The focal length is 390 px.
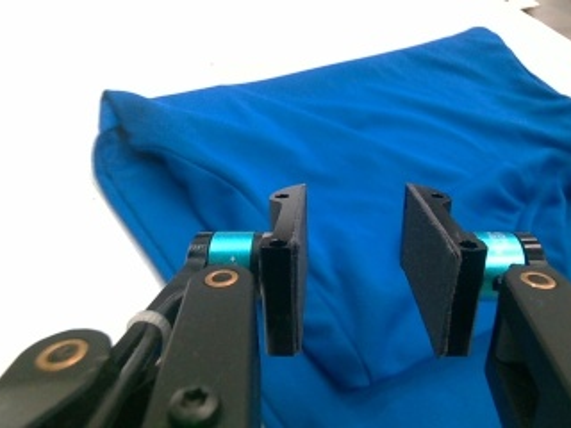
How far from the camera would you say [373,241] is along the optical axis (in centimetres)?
16.9

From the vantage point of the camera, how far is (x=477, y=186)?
0.208 m

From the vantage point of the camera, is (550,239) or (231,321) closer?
(231,321)

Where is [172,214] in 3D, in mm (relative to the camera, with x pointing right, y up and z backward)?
(-44, 0, -157)

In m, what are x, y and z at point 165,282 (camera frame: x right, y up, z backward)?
(-0.041, -0.024, -0.138)

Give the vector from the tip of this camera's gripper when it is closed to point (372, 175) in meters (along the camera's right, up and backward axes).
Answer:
(0.024, 0.026, -0.084)

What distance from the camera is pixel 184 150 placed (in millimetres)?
169

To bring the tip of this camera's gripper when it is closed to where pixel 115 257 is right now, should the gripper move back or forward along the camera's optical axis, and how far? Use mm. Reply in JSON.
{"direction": "forward", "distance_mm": 29}

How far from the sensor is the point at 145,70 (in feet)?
0.695

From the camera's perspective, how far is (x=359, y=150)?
0.204 meters

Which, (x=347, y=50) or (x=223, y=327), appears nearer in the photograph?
(x=223, y=327)

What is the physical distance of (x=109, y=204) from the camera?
15.4 cm

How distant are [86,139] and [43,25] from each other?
3.74 inches

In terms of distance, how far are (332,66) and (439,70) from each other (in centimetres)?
10.0

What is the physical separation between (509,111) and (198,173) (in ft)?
0.795

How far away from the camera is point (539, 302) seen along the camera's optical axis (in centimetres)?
6.2

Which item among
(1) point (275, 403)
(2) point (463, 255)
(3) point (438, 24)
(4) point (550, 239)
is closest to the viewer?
(2) point (463, 255)

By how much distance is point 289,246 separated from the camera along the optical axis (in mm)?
79

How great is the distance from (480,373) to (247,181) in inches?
4.75

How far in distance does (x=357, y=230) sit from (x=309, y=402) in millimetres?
76

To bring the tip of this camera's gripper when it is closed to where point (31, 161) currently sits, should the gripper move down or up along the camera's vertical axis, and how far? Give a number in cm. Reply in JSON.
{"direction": "up", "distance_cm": 2.7}

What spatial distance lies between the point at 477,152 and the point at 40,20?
0.263m

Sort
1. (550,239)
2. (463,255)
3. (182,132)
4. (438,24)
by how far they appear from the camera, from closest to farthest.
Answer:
(463,255), (182,132), (550,239), (438,24)

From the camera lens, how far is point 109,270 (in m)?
0.137

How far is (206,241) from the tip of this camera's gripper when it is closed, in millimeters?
45

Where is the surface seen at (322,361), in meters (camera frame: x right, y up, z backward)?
(0.013, -0.050, -0.131)

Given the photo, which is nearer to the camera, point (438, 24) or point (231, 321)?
point (231, 321)
